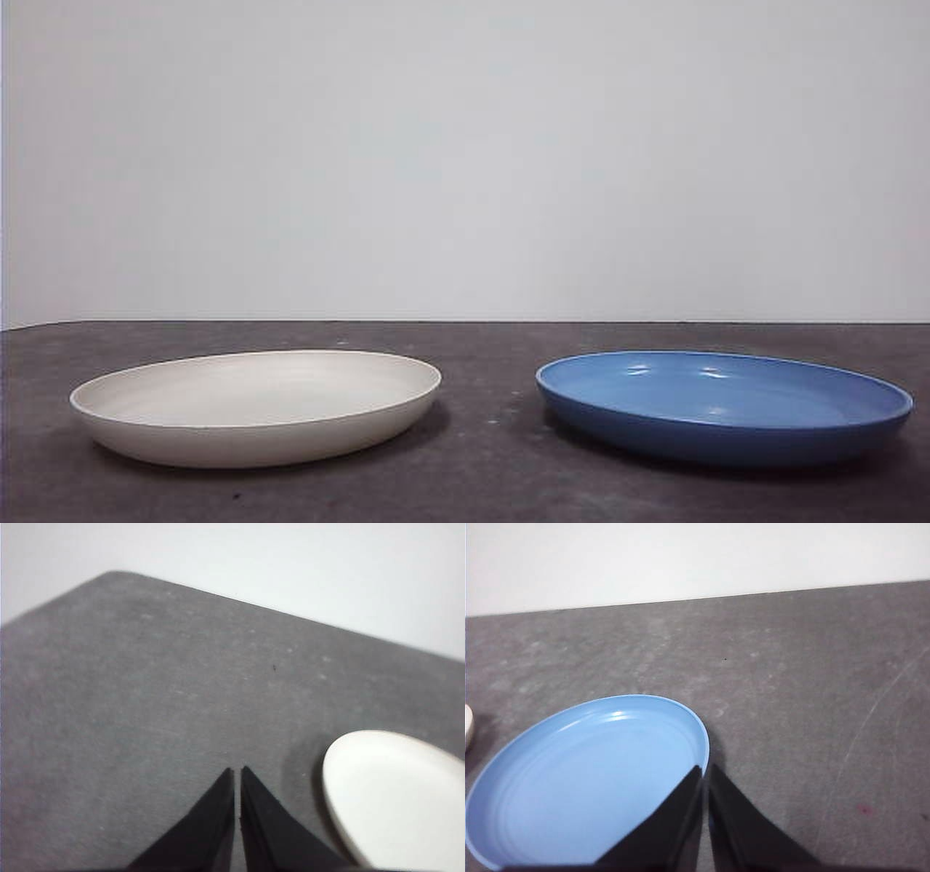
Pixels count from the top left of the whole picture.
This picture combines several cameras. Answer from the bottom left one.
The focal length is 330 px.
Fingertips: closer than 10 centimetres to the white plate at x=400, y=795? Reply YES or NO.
NO
